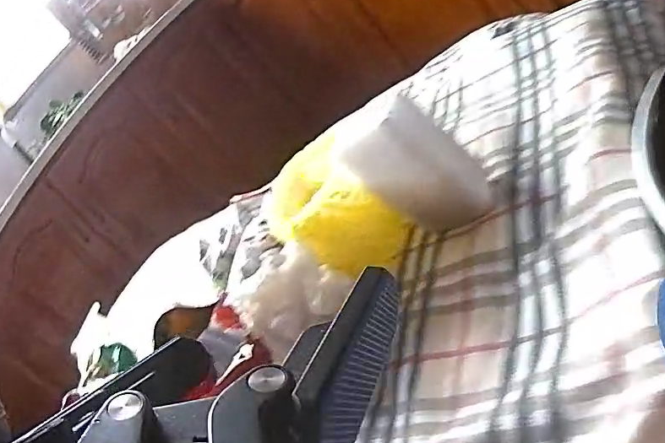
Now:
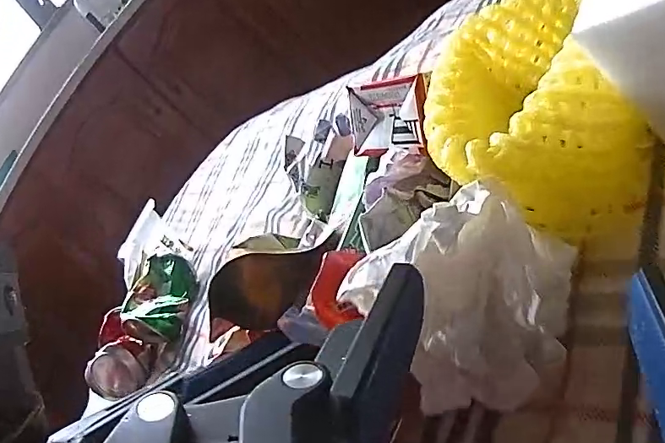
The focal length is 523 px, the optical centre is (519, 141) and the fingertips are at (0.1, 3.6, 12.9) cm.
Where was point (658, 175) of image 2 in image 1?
[411, 236]
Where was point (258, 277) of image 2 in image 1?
[183, 324]
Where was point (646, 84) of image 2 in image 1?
[366, 183]
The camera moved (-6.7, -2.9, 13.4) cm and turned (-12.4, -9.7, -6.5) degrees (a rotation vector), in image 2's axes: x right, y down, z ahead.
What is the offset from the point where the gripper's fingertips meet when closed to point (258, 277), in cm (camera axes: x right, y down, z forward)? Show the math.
Same point in image 1: (183, 324)
Lens distortion: too large to triangulate
Depth by eye ≈ 18.7 cm
Right of the camera ≈ -10.5 cm
Down from the camera ≈ 5.5 cm
Offset = (right, down, depth) - fingertips = (-10.5, 5.5, 18.7) - (0.1, 3.6, 12.9) = (-10.6, 1.9, 5.8) cm
Would closing now pinch that exact spot? no
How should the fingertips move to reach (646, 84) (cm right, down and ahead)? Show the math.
Same point in image 1: (366, 183)
Lens distortion: small
Corrected for the turn = (366, 183) rotated by (12.4, 9.7, 6.5) degrees = (460, 57)
Shift in x = 460 - 646 = -186 px
Pixels from centre = 460 - 519 = -59 px
Depth = (focal length × move right - pixels from centre × move ahead) / shift = (523 × (-6.7) - (-59) × 13.4) / (-186) = (-3504.1 - (-790.6)) / (-186) = -2713.5 / (-186) = 14.6 cm
Right of the camera = (x - centre x) × depth / focal length = (646 - 519) × 14.6 / 523 = 3.5 cm
Down from the camera = (y - centre y) × depth / focal length = (84 - 141) × 14.6 / 523 = -1.6 cm
Offset = (right, down, depth) - fingertips = (3.5, -1.6, 14.6) - (0.1, 3.6, 12.9) = (3.4, -5.2, 1.7) cm
Would closing now pinch that exact spot? no
